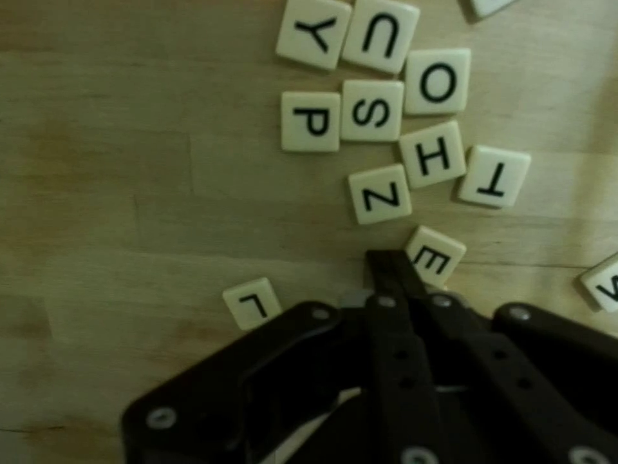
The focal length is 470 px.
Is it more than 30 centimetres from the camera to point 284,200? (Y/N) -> N
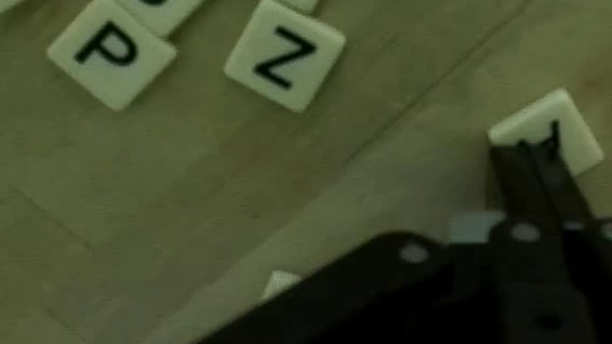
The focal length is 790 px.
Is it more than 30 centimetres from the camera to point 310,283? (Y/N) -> N
